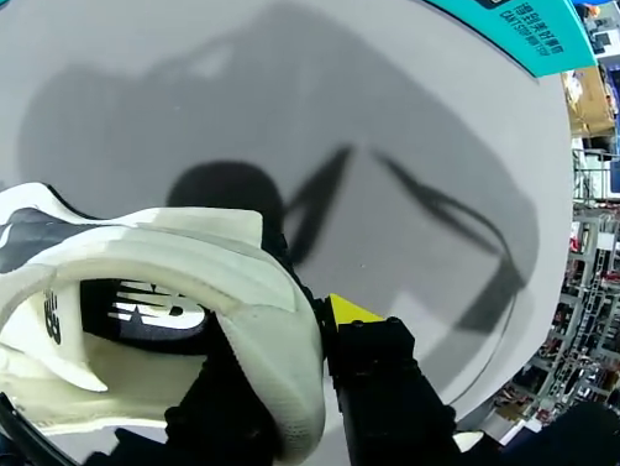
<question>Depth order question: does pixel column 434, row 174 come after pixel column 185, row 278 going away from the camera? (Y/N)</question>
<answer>Y.</answer>
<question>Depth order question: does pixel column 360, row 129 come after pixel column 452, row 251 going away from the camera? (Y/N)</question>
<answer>N.</answer>
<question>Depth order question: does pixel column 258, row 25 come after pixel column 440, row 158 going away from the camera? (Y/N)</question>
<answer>N.</answer>
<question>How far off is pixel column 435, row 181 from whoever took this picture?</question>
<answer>About 0.203 m.</answer>
